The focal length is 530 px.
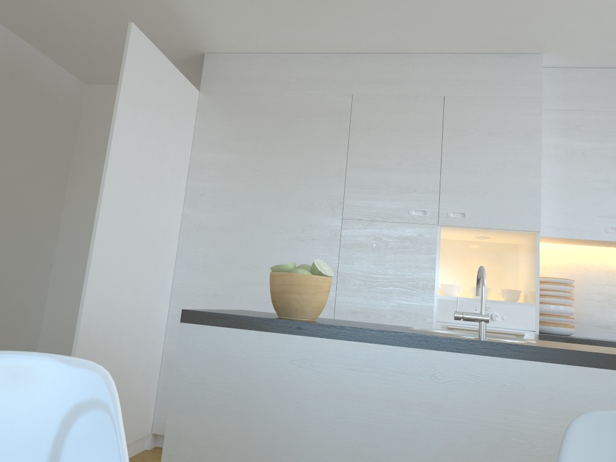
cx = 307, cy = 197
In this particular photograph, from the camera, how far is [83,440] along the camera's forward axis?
74cm

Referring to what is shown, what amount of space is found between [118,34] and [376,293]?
2.49 metres

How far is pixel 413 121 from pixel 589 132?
1.14 metres

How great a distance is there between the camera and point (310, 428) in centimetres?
149

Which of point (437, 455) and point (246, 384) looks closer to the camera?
point (437, 455)

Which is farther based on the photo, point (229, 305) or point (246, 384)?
point (229, 305)

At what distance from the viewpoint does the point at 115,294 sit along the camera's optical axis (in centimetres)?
287

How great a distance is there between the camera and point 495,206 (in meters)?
3.27

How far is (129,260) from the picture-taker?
2988 mm

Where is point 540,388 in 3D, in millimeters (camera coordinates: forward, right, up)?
(1403, 613, -503)

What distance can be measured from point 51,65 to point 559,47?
374 centimetres

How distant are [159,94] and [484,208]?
6.91 ft

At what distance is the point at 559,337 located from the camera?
10.0 feet

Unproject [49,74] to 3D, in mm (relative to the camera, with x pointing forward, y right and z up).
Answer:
(4240, -2062, 980)

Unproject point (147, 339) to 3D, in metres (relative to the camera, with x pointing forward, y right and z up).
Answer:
(3.25, -0.98, -0.87)

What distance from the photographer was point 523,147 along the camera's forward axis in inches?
130

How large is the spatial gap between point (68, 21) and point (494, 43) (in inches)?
110

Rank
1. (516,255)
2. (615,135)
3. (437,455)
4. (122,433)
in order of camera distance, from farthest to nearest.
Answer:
(516,255) → (615,135) → (437,455) → (122,433)

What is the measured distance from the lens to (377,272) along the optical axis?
3.32 m

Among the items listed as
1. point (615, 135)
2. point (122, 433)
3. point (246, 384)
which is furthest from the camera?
point (615, 135)

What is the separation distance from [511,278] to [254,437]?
2.71 metres

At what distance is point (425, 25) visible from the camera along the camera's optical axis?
3.21 metres

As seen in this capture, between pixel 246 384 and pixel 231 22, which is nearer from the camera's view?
pixel 246 384
